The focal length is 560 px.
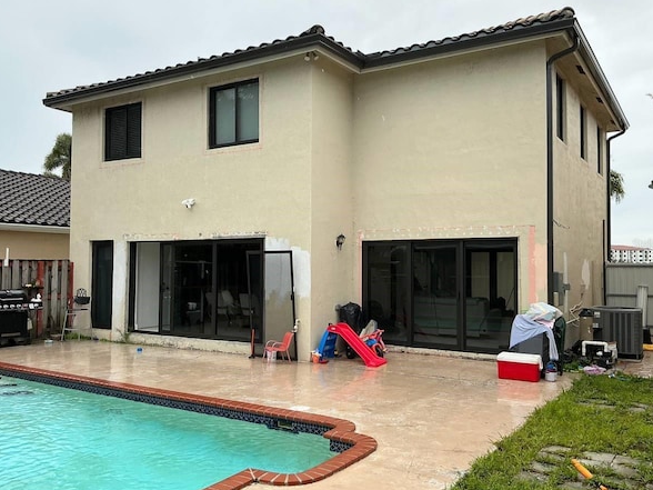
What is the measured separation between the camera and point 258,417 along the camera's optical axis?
673 cm

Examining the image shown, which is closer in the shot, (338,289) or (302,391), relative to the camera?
(302,391)

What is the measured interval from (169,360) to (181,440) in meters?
4.51

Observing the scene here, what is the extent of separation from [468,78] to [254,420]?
7.34 meters

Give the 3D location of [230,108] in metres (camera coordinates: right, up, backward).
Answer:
(-2.01, 2.86, -11.72)

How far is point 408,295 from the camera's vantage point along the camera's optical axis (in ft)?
36.4

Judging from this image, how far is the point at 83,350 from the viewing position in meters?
11.8

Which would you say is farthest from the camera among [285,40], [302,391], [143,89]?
[143,89]

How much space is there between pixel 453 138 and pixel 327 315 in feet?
13.7

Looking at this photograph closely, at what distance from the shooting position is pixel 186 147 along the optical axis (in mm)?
12192

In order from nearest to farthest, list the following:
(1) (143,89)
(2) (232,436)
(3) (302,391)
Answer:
(2) (232,436), (3) (302,391), (1) (143,89)

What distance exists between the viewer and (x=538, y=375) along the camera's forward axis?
843 cm

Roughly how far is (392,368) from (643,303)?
24.9 ft

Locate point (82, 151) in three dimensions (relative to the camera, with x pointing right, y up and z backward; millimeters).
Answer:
(-6117, 2342, -14061)

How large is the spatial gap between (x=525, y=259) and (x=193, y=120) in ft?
24.1

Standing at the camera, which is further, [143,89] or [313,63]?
[143,89]

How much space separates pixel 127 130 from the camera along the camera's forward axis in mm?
13333

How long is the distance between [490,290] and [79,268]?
32.4ft

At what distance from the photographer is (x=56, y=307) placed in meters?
13.8

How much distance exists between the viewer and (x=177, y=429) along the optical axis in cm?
669

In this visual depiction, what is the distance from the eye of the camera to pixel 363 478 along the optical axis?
180 inches

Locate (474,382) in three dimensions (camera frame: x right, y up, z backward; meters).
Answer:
(2.23, -2.07, -8.39)
